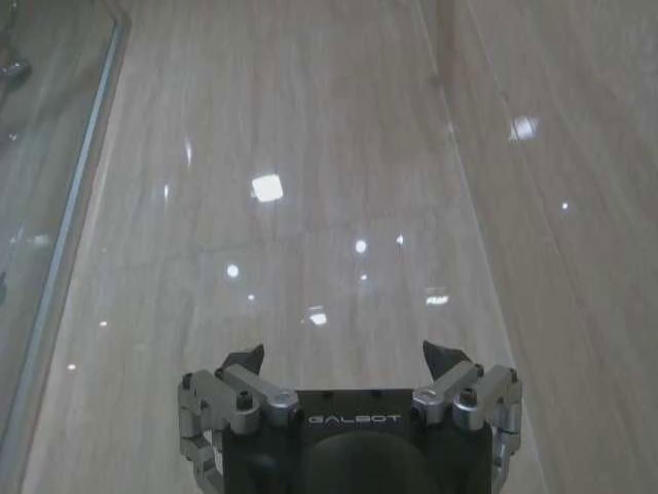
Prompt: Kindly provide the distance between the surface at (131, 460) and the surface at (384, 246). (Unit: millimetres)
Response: 641

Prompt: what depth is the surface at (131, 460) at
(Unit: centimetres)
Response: 68.3

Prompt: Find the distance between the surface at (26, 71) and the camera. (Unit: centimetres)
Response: 120.5

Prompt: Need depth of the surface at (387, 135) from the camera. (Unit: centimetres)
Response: 88.9

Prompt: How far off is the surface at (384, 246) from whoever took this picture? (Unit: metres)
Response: 0.776

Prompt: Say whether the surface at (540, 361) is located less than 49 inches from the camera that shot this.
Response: Yes

